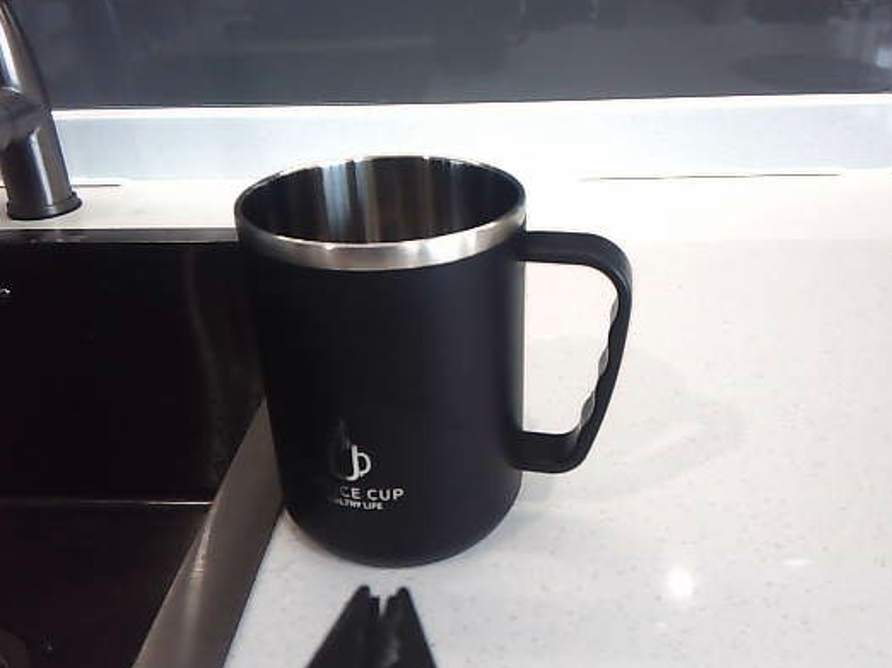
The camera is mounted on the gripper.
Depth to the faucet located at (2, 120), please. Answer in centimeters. 48.8 cm.
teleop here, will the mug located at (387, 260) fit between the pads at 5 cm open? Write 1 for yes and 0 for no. 0
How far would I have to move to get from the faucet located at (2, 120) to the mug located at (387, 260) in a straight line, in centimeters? 41.6 cm.
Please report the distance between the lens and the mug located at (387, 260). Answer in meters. 0.189 m.
